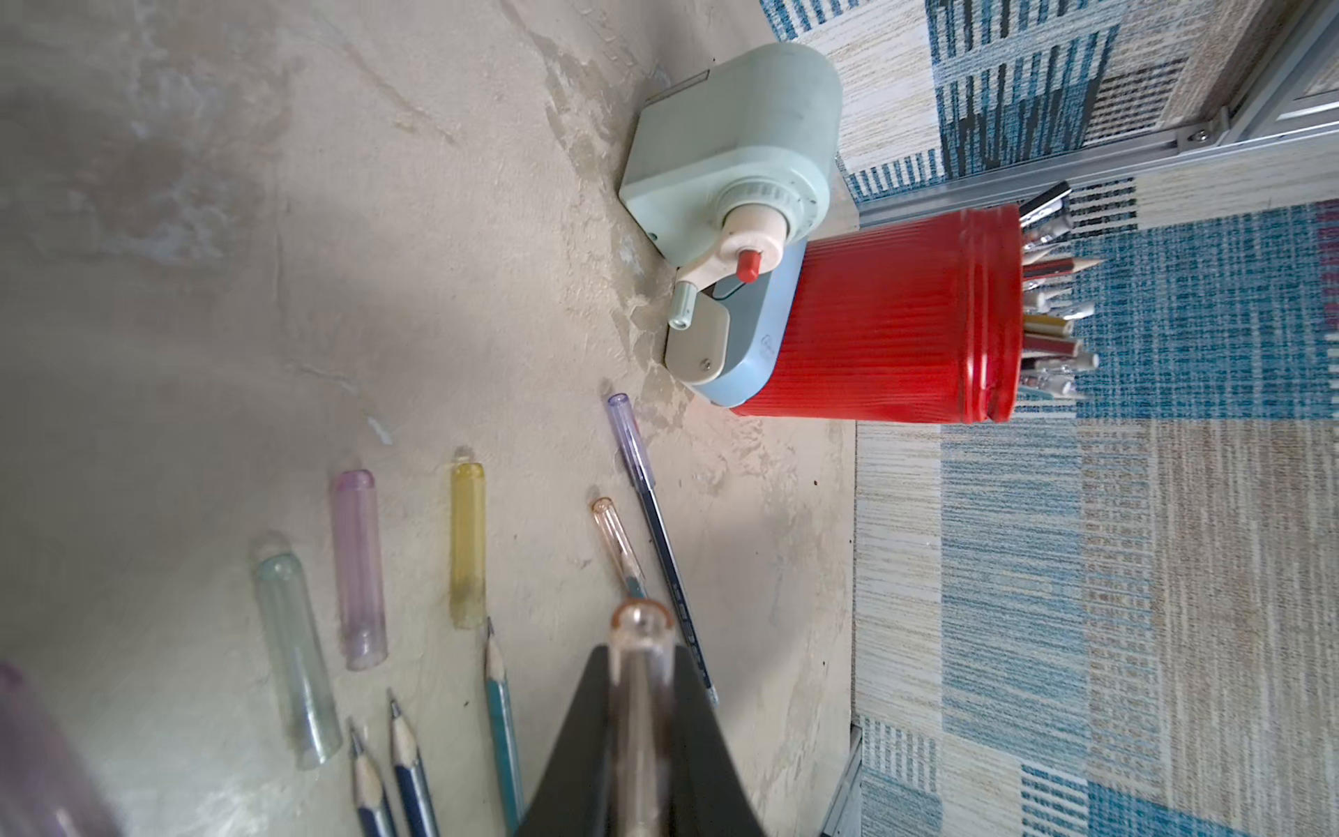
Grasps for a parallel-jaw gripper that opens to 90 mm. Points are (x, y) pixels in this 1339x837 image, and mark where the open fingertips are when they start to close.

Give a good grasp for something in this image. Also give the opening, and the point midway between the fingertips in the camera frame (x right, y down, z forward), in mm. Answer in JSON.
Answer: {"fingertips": [[416, 557], [501, 536]], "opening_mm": 30, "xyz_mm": [-58, 41, 148]}

